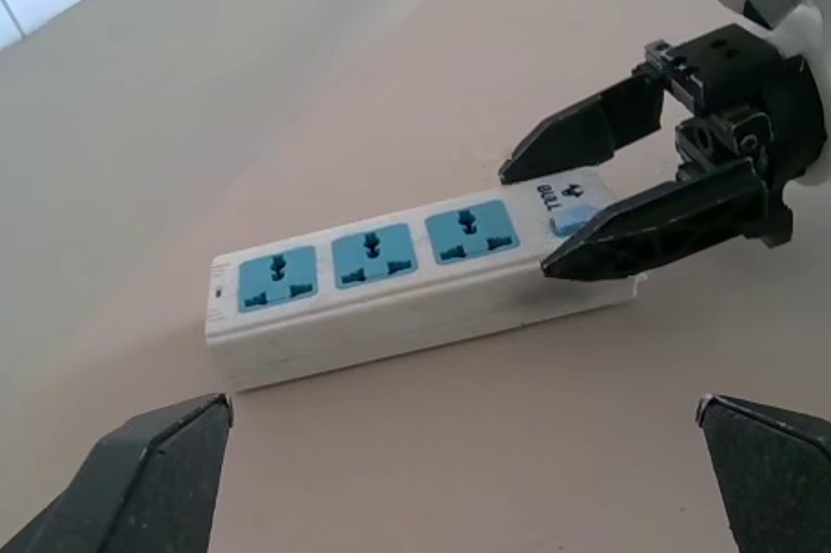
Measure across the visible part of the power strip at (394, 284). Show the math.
True size ≈ 14.1 cm
Edge pixels: (207, 328), (554, 247)
Apparent size = sqrt((554 - 207)^2 + (328 - 247)^2) = 356 px
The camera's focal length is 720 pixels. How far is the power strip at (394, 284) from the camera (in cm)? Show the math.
Depth = focal length * true size / apparent size = 720 * 14.1 / 356 = 28.5 cm
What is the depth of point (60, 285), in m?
0.38
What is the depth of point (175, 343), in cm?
33.3
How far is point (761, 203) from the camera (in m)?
0.25
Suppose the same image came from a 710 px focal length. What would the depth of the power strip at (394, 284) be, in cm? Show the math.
Depth = focal length * true size / apparent size = 710 * 14.1 / 356 = 28.1 cm
